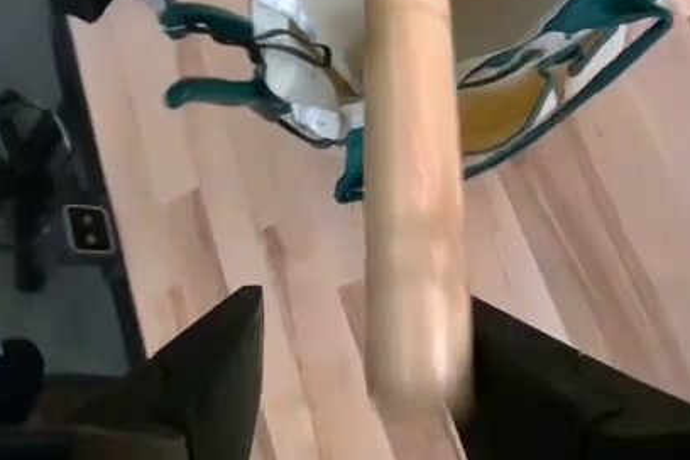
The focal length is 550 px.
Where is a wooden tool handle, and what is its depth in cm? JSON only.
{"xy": [416, 290], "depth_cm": 8.1}
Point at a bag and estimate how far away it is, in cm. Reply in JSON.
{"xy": [543, 41], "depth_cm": 22.5}
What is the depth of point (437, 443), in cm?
35.7
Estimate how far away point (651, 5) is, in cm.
21.0
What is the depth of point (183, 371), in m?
0.07
